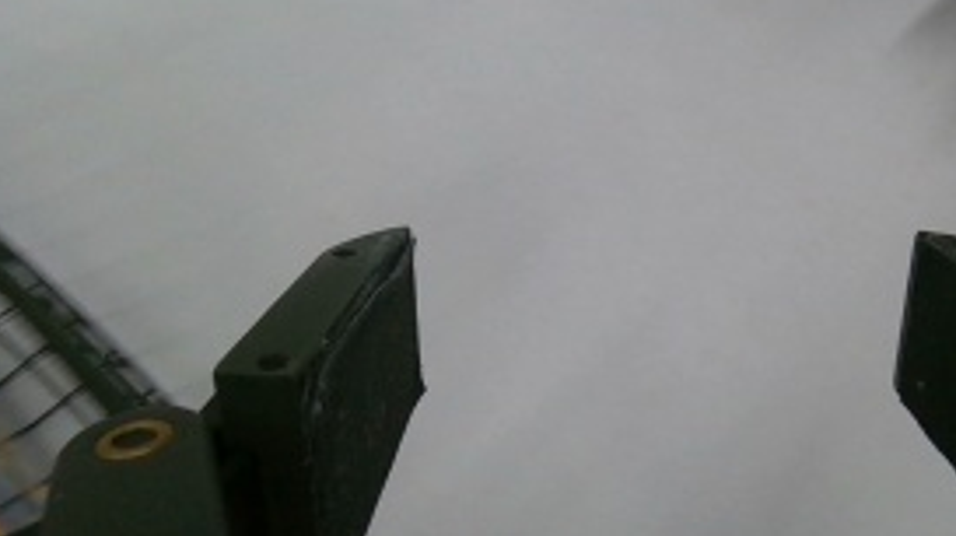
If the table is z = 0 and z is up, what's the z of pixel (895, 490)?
0mm
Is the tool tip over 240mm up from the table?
no
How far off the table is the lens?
202mm
